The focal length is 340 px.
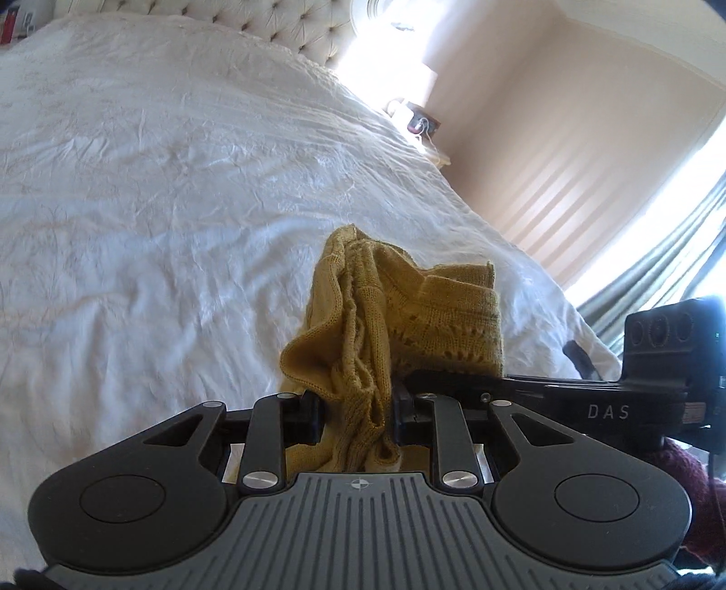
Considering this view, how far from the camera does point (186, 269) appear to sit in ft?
1.279

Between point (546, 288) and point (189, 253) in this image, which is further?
point (546, 288)

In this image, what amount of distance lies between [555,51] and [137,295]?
2.384 meters

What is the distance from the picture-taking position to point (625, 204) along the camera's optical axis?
46.36 inches

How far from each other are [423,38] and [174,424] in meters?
2.069

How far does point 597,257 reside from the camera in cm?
131.1

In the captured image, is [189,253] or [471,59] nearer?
[189,253]

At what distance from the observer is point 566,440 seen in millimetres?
69

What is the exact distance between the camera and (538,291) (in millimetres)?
798

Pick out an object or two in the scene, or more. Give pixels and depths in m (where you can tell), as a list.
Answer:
- tufted headboard [272,22]: 1.104 m
- folded yellow knit garment [386,317]
- striped peach wall [566,181]: 1.454 m
- white embroidered bedspread [159,204]: 0.414 m

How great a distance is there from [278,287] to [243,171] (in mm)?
285

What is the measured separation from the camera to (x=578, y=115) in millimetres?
1344

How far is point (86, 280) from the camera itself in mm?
290

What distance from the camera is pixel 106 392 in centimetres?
24.5

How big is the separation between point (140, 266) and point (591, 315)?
179.9 centimetres

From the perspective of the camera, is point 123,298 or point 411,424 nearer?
point 411,424

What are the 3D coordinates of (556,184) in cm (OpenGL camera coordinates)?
(106.1, 65.1, -151.3)

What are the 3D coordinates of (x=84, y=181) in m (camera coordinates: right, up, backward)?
(-0.411, 0.184, -0.347)
